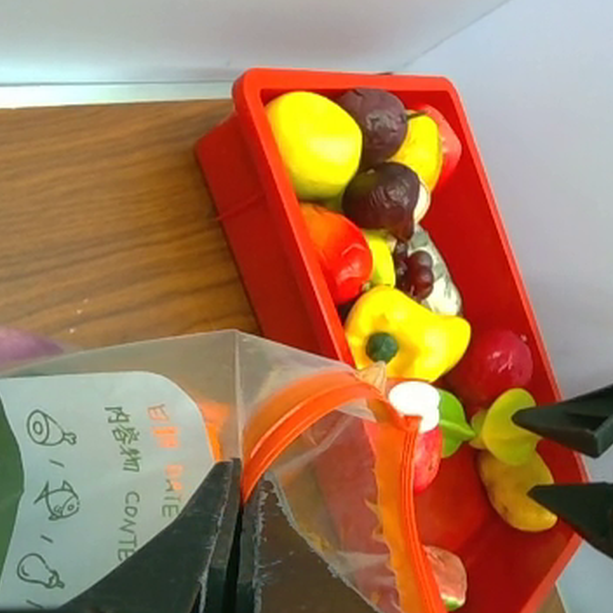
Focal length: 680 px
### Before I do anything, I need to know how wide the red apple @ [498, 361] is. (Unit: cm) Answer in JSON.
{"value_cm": 7.6}

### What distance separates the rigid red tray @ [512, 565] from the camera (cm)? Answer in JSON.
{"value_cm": 57.7}

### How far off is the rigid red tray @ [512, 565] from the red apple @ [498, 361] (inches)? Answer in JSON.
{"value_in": 6.9}

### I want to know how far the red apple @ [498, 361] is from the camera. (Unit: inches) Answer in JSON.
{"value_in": 23.4}

